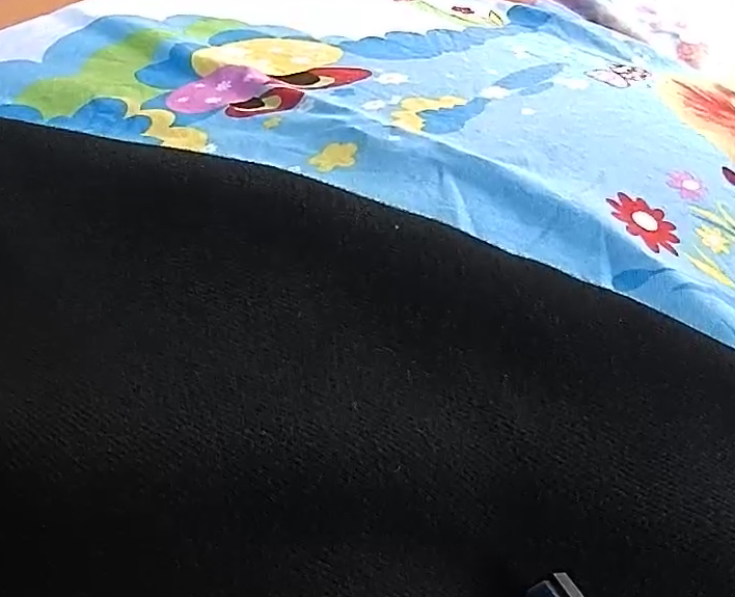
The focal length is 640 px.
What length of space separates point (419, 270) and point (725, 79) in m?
0.413

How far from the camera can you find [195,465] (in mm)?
112

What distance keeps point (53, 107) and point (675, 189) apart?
288 millimetres

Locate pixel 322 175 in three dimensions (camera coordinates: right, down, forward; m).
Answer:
(-0.016, -0.046, 0.237)

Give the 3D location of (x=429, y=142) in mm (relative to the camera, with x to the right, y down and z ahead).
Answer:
(26, -62, 250)

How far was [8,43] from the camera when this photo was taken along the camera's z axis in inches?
12.60

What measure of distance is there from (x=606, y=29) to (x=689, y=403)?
38.4cm

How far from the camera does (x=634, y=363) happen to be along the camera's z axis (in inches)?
5.46

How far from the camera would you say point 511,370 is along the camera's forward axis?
0.446 feet

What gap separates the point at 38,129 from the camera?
7.69 inches

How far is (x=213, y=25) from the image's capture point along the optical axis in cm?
36.2

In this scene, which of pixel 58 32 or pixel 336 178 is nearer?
pixel 336 178

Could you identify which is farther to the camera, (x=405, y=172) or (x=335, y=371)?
(x=405, y=172)

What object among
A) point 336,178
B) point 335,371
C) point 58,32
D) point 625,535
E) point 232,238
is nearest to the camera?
point 625,535

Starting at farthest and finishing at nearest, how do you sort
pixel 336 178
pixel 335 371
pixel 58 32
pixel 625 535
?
pixel 58 32
pixel 336 178
pixel 335 371
pixel 625 535

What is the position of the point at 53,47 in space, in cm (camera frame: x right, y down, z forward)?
(-17.3, -15.4, 32.0)

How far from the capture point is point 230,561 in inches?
3.99

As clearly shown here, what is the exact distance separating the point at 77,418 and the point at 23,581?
0.116 ft

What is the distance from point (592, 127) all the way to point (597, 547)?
0.234m

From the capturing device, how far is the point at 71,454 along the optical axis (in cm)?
11.1

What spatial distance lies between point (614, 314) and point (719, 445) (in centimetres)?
4.1

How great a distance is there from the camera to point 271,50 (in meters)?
0.344

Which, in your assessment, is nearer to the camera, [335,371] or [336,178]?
[335,371]
